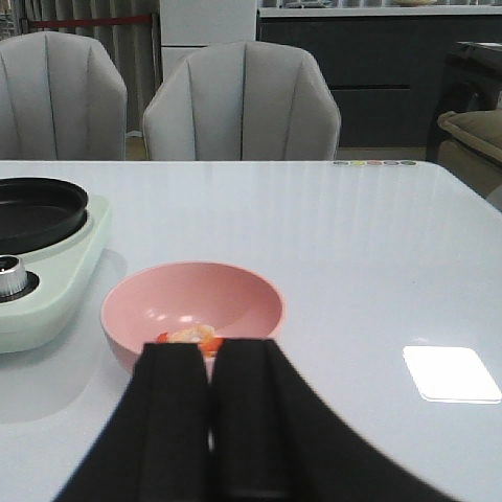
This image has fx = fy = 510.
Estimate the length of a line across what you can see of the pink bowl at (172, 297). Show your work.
Physical size ≈ 13.1 cm
Edges: (103, 327), (275, 287)
Apparent size = √((275 - 103)² + (327 - 287)²) = 177 px
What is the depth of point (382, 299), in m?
0.483
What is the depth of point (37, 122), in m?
1.751
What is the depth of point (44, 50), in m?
1.735
